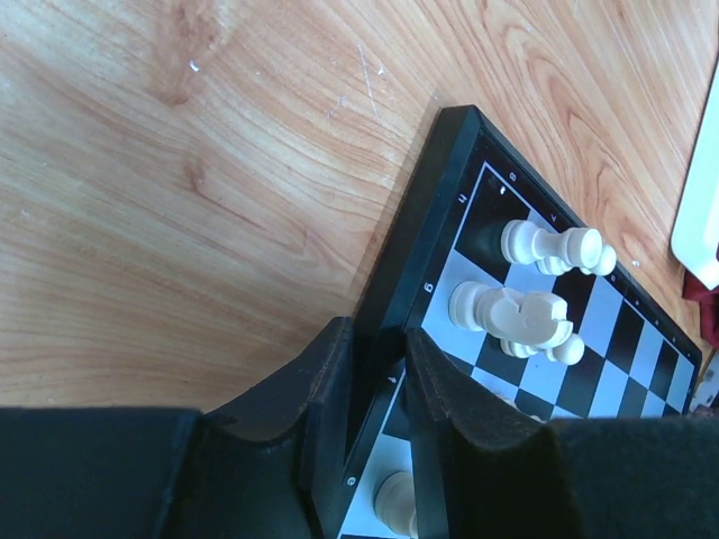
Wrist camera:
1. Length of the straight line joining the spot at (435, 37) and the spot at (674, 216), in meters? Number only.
0.23
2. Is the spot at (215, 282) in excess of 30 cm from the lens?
No
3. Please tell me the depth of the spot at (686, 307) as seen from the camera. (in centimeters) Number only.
33
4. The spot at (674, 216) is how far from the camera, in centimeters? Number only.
30
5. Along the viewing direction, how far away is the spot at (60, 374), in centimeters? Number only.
11
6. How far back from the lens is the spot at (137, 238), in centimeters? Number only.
12
